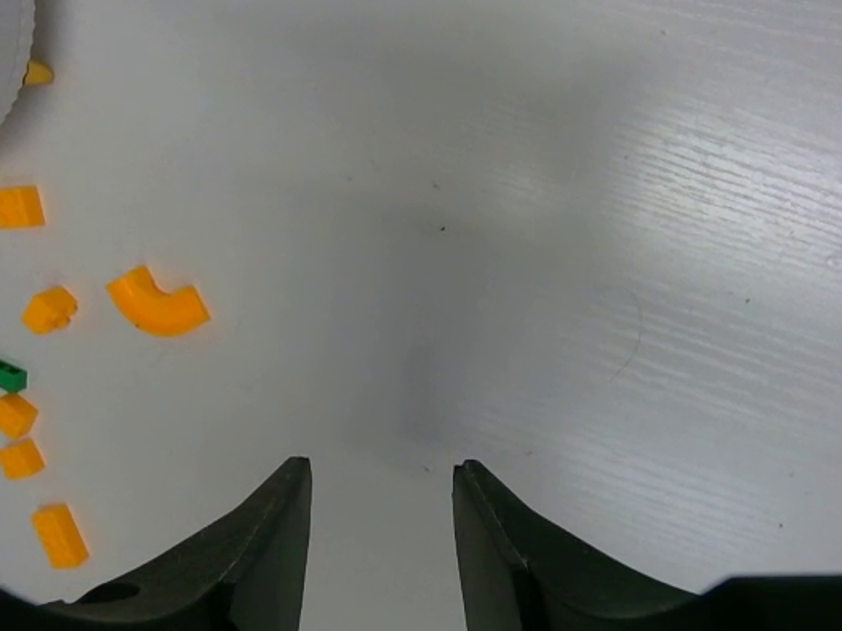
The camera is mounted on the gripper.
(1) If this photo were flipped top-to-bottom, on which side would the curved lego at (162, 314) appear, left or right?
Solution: left
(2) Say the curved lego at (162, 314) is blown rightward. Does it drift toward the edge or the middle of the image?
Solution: the middle
